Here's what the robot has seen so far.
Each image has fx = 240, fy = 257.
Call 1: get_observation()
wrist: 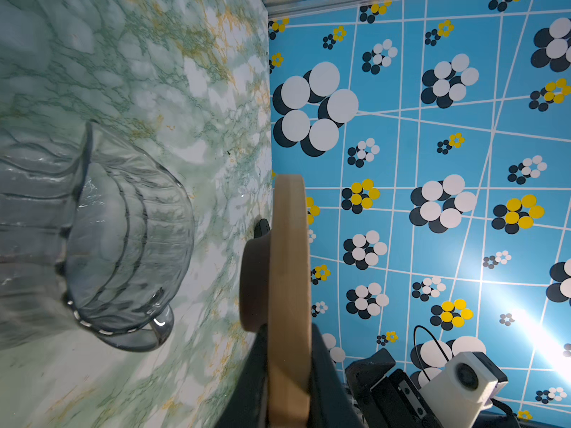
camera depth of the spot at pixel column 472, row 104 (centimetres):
53.4
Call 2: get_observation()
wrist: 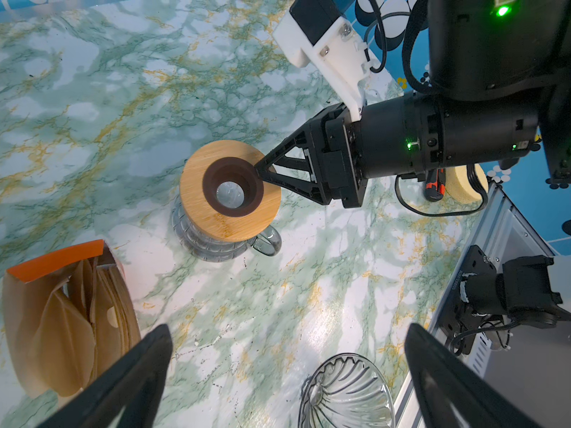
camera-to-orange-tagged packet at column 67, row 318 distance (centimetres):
17.6
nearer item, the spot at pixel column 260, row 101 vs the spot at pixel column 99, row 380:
spot at pixel column 99, row 380
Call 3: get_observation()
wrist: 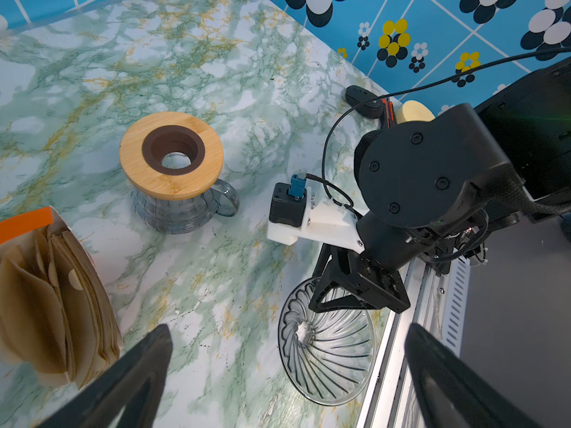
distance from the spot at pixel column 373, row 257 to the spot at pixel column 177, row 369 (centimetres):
24.0
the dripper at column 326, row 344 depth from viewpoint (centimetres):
31.0
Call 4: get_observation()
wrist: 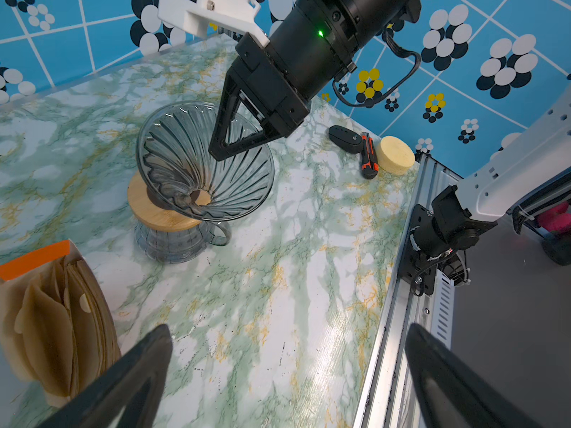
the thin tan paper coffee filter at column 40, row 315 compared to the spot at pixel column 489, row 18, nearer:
thin tan paper coffee filter at column 40, row 315
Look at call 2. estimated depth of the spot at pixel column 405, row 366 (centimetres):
38.0
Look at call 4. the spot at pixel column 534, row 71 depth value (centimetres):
48.8
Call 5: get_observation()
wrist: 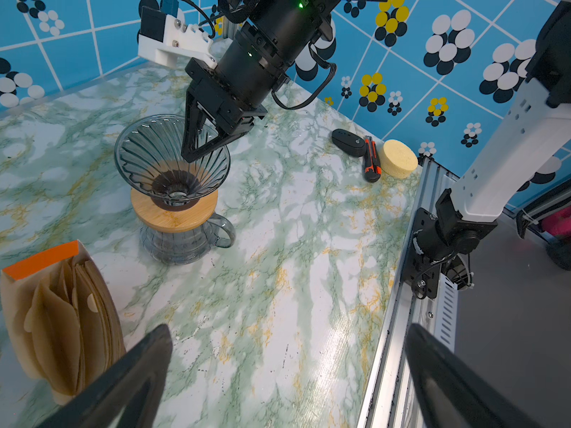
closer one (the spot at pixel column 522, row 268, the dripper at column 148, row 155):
dripper at column 148, row 155
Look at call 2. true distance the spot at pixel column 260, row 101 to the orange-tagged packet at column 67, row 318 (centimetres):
36.4
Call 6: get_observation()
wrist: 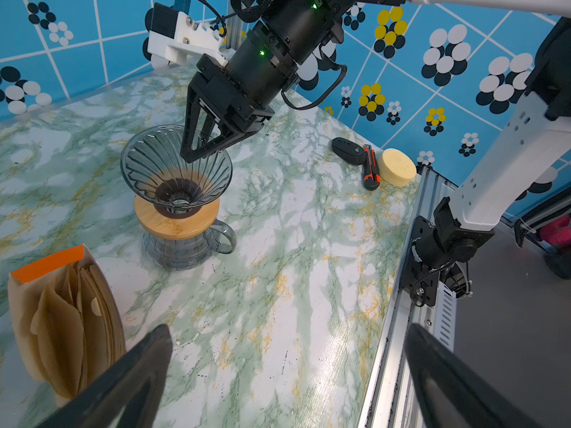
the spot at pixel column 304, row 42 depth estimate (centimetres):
21.7
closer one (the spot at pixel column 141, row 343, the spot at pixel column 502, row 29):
spot at pixel column 141, row 343
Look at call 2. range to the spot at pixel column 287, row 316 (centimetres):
33.4
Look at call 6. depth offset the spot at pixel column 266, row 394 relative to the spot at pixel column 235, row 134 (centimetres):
8.3
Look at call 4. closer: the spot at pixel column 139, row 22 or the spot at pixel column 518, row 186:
spot at pixel column 518, row 186
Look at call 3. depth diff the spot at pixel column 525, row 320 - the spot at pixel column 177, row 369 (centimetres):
17.6
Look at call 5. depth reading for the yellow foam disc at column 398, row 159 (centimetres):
59.6
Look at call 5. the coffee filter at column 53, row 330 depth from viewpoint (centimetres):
23.0
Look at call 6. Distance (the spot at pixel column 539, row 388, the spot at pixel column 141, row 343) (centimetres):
65.5
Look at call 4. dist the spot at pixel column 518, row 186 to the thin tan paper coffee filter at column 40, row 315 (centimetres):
54.9
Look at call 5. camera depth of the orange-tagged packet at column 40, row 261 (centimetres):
22.5
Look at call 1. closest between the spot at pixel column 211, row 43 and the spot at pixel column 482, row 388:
spot at pixel column 482, row 388
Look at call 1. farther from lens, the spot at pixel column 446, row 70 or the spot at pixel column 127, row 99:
spot at pixel column 446, row 70
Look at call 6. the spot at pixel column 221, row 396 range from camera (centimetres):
30.9
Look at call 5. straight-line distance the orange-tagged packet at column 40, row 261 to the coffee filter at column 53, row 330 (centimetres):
6.1
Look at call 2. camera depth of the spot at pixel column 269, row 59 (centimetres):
44.3
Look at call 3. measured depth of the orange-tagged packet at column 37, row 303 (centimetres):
19.8
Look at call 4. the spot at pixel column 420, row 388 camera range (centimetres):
8.8
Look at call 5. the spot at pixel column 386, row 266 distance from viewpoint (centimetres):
46.7
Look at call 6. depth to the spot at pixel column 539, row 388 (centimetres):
43.6
